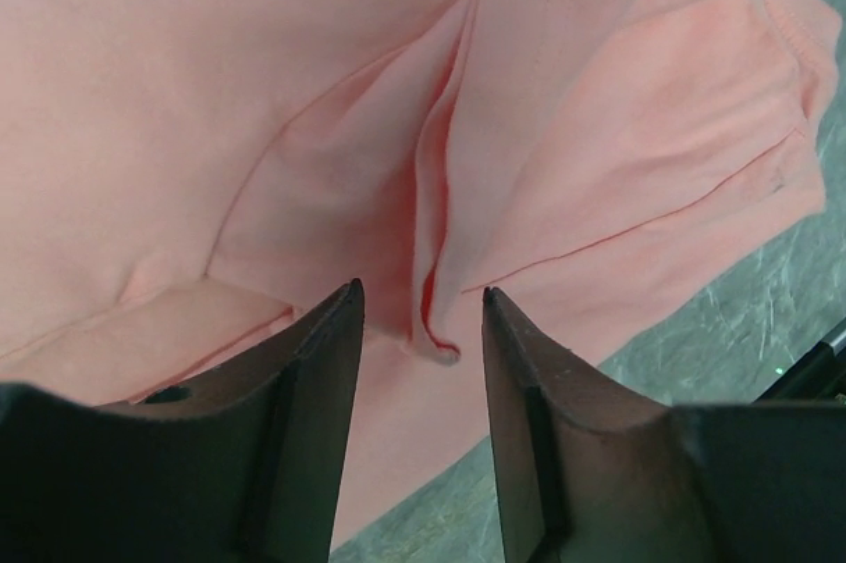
Prompt: In the approach direction, what's the distance between the fingertips and the cloth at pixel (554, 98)?
Response: 6.2cm

Prompt: quick check: the cloth left or right of the tool tip
Response: Right

